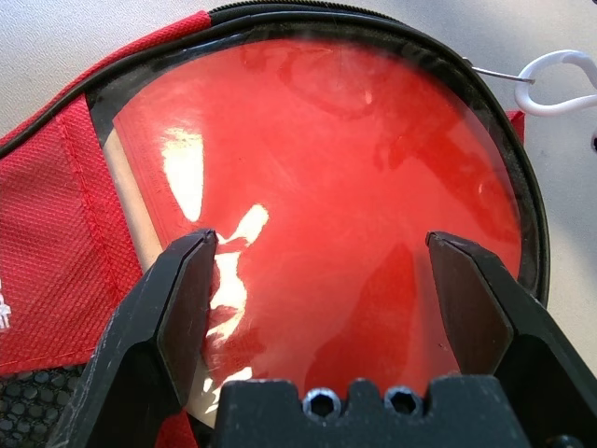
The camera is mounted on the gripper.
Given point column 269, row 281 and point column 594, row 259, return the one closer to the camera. point column 269, row 281
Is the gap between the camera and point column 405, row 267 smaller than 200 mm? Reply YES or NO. YES
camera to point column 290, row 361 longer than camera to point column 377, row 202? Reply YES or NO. NO
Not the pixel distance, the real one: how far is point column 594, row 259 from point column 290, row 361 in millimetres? 136 mm
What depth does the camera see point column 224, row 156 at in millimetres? 135 mm
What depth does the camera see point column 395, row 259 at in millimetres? 136 mm
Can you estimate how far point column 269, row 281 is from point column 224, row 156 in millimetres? 49 mm
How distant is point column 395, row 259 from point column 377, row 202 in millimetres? 23 mm
